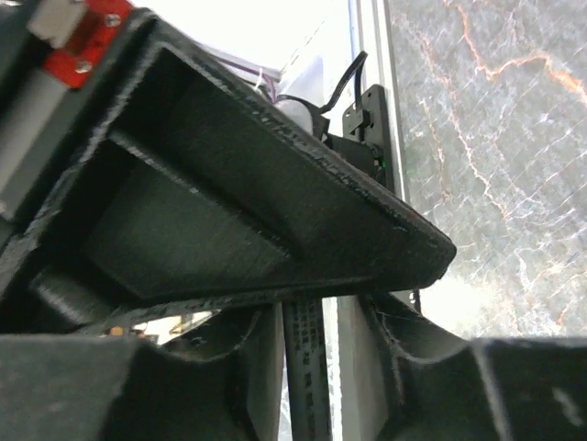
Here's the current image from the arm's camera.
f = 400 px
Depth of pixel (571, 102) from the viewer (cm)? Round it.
Maybe 24 cm.
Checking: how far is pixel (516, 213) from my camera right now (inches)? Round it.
Its depth is about 10 in.
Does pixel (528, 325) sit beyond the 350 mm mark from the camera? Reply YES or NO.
NO
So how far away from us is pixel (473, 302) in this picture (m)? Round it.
Pixel (473, 302) sits about 0.28 m away.
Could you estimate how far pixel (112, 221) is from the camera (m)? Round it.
Looks like 0.09 m.
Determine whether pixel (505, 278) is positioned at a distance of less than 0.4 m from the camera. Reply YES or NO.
YES
